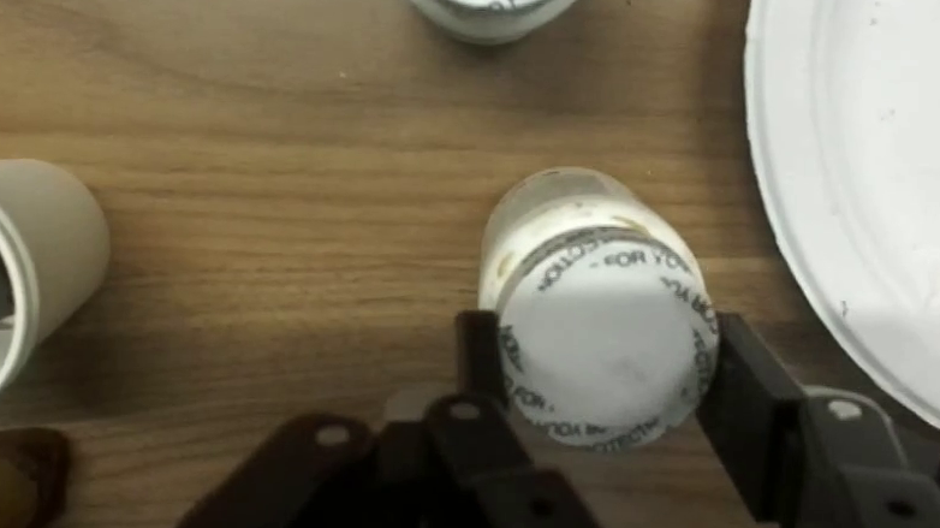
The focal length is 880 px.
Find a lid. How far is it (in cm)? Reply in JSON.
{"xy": [607, 319], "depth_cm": 15.4}
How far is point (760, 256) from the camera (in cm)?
24.2
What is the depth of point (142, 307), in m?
0.253
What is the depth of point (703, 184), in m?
0.239
